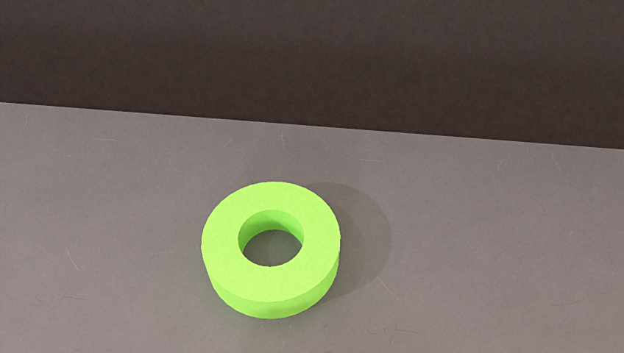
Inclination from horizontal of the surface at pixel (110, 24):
90 degrees
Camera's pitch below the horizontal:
53 degrees
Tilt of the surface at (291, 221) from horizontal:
90 degrees
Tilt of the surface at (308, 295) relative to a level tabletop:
89 degrees
